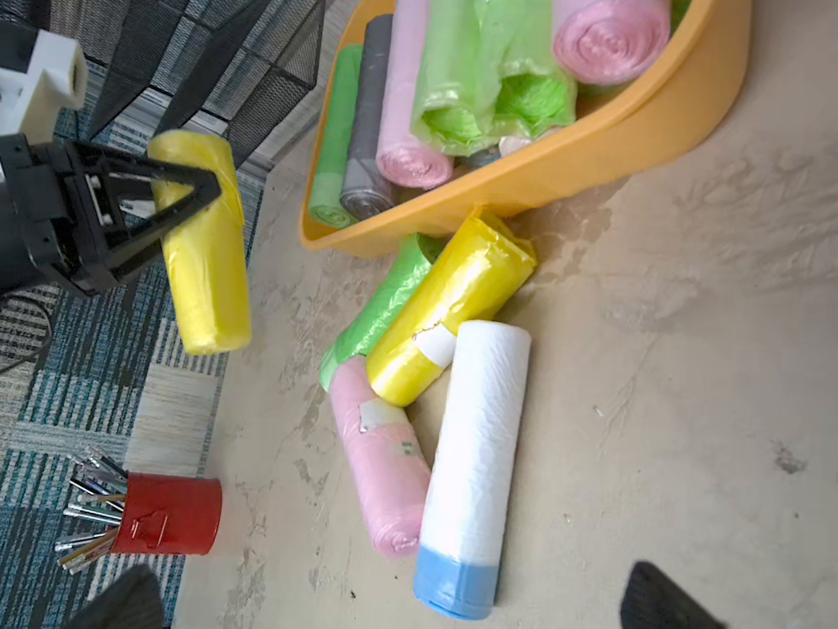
If you reflected this image in a mirror held along its side edge, would the reflection show the green roll at (418, 252) to the left or right of the yellow roll at (206, 248)?
Options: right | left
left
Asked to hand over the right-hand one of the two as seen in the picture, which would you give, the green roll at (418, 252) or the yellow roll at (206, 248)?
Options: the green roll | the yellow roll
the green roll
